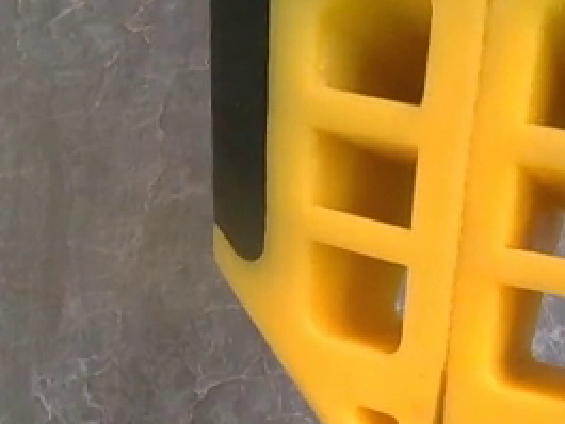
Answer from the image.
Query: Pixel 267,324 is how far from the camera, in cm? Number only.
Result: 8.8
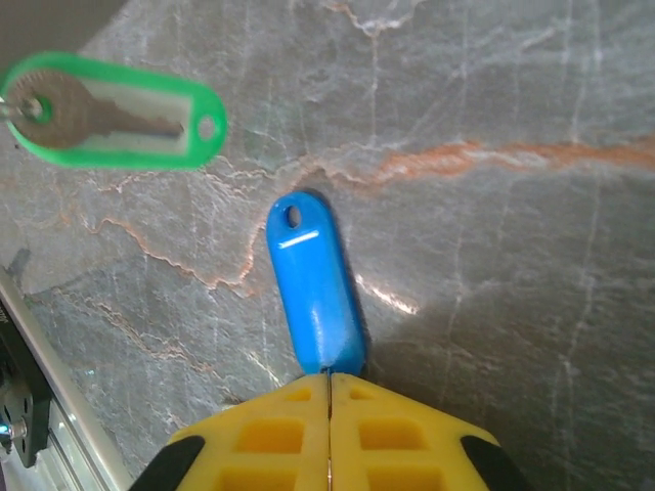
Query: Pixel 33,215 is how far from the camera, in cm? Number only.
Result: 23.5
